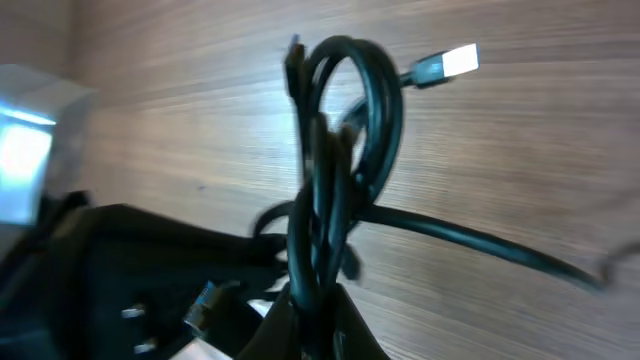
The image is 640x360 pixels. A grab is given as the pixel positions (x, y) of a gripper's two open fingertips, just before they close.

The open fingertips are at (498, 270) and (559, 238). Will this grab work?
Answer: Yes

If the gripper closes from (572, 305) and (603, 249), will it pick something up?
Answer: No

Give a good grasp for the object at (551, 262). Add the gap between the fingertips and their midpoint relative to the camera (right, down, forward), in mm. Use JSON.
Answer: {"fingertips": [[523, 273], [540, 240]], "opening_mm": 31, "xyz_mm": [173, 62, 258]}

